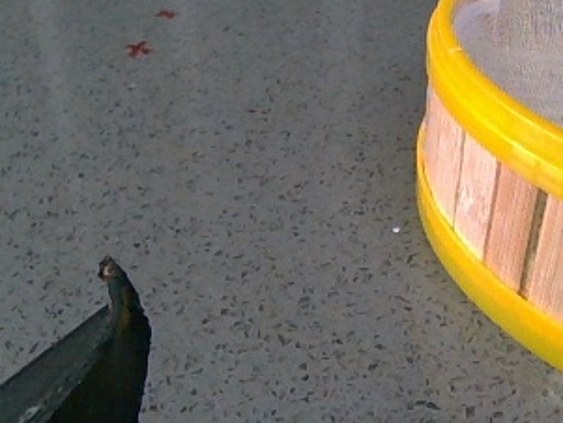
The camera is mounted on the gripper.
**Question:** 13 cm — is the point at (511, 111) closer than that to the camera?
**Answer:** No.

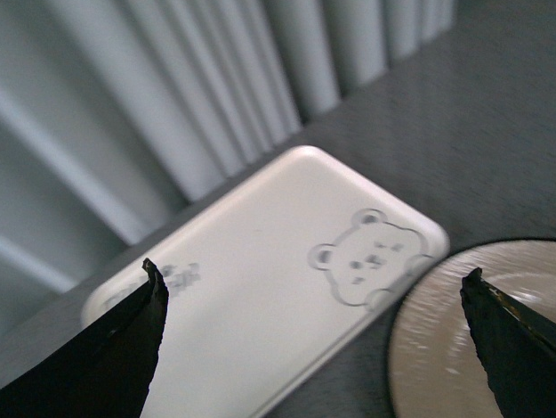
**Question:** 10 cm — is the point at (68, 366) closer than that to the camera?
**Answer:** Yes.

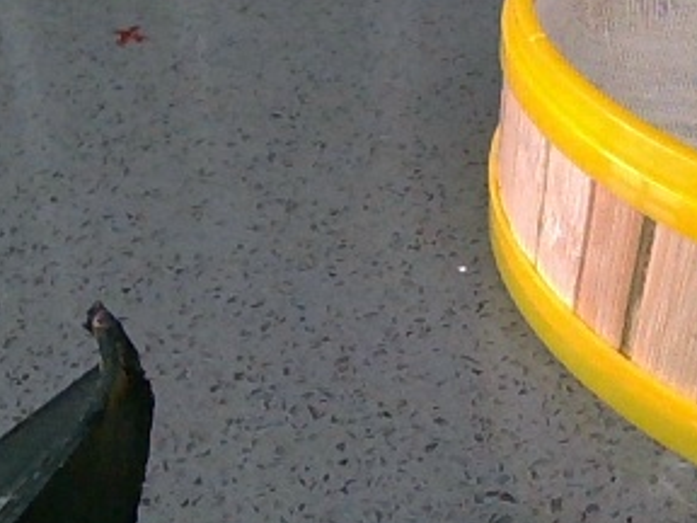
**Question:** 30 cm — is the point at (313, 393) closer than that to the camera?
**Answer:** Yes.

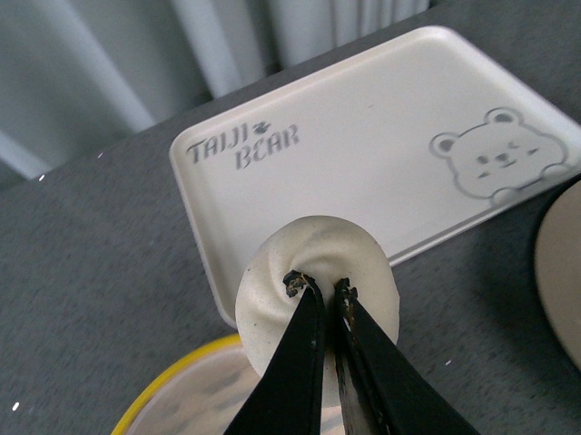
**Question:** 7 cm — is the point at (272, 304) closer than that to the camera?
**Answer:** No.

